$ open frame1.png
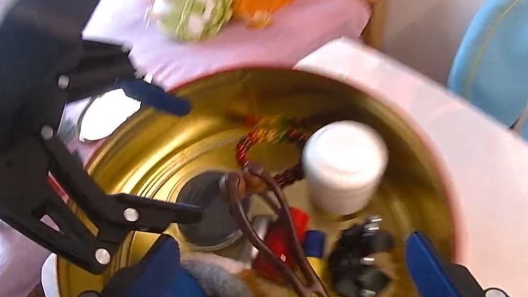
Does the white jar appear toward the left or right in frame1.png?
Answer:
Right.
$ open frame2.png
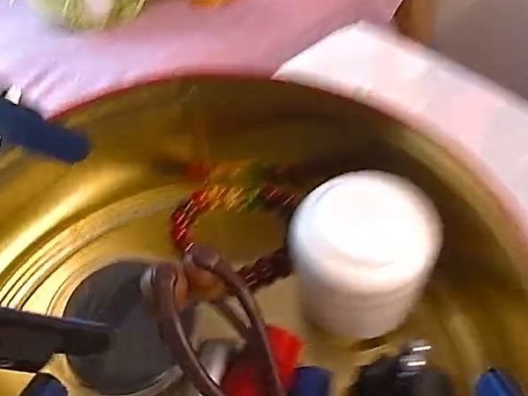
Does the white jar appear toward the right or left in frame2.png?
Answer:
Right.
